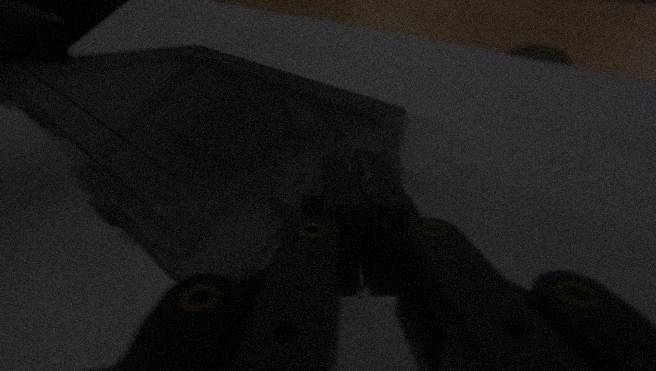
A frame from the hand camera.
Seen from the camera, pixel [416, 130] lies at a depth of 22.4 centimetres.
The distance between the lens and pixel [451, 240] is 7.0 centimetres.
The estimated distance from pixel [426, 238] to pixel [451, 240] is 0.5 centimetres.
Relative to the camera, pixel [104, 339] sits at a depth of 20.9 centimetres.
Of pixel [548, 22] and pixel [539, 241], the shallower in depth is pixel [539, 241].
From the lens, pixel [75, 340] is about 21.5 centimetres away.
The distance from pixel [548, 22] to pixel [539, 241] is 20.4 centimetres.
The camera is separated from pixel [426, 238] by 7.1 centimetres.
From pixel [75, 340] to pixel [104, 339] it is 2.4 centimetres.
